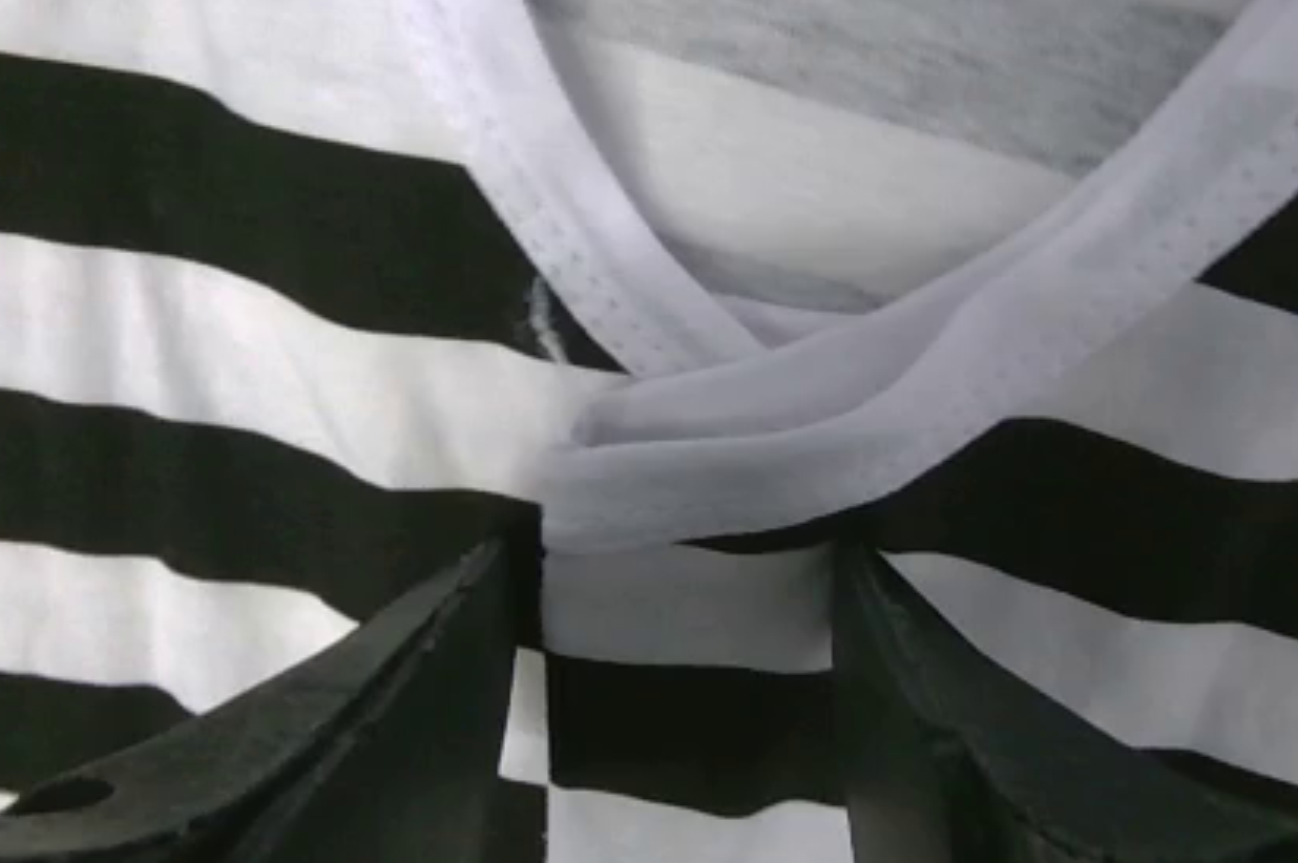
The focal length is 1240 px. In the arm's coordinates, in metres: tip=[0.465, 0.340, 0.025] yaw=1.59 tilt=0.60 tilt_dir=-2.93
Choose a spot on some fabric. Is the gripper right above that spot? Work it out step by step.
Fabric: at (1242, 483)
Spot straight below the gripper: (667, 575)
Offset right in the picture ≈ 0.065 m
Offset up in the picture ≈ 0.014 m
Picture right, in the arm's axes = (cos(yaw), sin(yaw)) = (cos(1.59), sin(1.59)) = (-0.019, 1.000)
Picture up, in the arm's axes = (-sin(yaw), cos(yaw)) = (-1.000, -0.019)
Move = offset right × picture right + offset up × picture up = 0.065 × (-0.019, 1.000) + 0.014 × (-1.000, -0.019) = (-0.015, 0.065) m
New position = tip + move = (0.465, 0.340) + (-0.015, 0.065) = (0.450, 0.405) m
Length of the move = √((-0.015)² + 0.065²) = 0.067 m
Lined up (within 0.02 m)? 0.067 ≥ 0.02, so no
